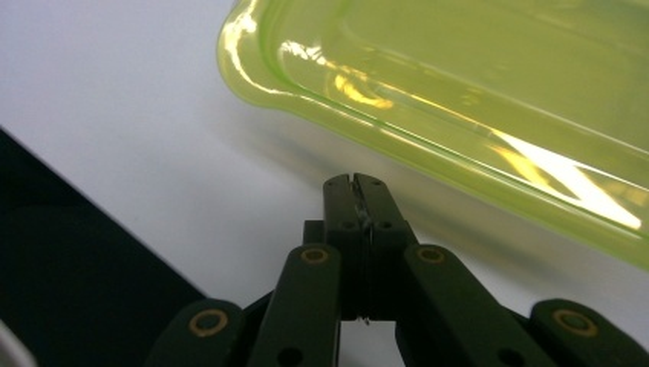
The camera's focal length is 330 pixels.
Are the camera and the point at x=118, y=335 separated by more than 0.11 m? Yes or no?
Yes.
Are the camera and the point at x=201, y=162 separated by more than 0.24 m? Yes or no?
No.
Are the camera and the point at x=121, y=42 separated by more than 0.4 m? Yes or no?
No.
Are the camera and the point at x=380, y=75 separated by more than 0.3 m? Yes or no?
No.
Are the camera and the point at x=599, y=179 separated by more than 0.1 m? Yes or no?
Yes.
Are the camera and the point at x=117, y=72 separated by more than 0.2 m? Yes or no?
No.
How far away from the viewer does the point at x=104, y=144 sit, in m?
0.150 m.
